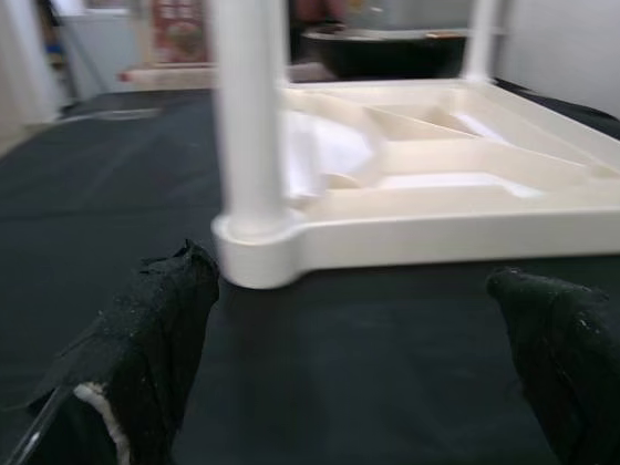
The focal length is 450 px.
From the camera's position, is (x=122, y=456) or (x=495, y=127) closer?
(x=122, y=456)

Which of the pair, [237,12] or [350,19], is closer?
[237,12]

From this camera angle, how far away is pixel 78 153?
1.759 ft

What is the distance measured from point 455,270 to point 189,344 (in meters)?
0.227

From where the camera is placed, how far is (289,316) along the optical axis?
0.248 metres

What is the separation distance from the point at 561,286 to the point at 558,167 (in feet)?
1.124

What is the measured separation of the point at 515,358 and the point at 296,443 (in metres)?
0.113

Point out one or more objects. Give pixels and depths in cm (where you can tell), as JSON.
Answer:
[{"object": "black cloth", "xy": [337, 399], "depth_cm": 19.8}, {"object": "red-labelled box", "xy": [176, 22], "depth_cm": 109.2}, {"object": "dark bowl", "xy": [398, 50]}]

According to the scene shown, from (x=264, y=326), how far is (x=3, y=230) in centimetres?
25.4

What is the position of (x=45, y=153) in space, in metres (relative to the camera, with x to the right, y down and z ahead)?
(-0.310, -0.093, 0.540)

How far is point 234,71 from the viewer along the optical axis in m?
0.219

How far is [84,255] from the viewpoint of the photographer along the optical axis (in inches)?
12.72

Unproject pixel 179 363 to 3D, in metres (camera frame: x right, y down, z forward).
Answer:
(-0.023, 0.023, 0.081)

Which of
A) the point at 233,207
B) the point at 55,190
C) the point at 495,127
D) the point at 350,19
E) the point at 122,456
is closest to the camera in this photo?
the point at 122,456

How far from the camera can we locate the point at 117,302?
0.075 m

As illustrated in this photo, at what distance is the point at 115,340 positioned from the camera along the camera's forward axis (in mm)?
66

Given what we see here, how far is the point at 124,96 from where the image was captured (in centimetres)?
82.0

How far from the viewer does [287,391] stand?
20.3 cm
